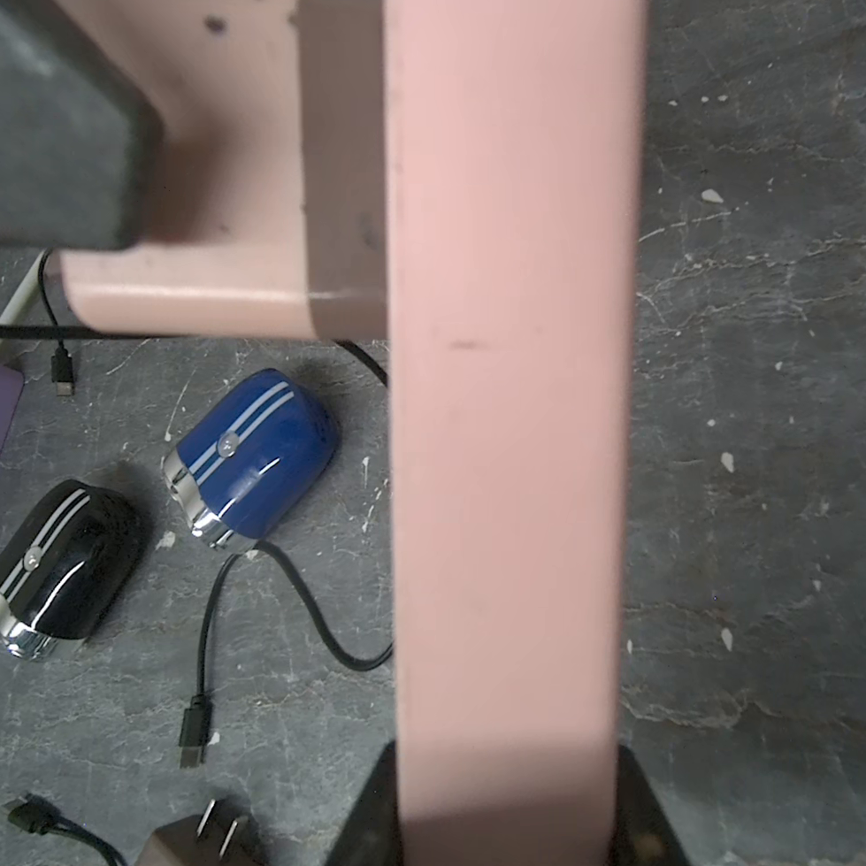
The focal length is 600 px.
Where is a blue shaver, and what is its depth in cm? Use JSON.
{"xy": [256, 450], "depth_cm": 24.2}
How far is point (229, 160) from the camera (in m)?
0.07
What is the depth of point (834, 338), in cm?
21.6
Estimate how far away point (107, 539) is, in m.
0.27
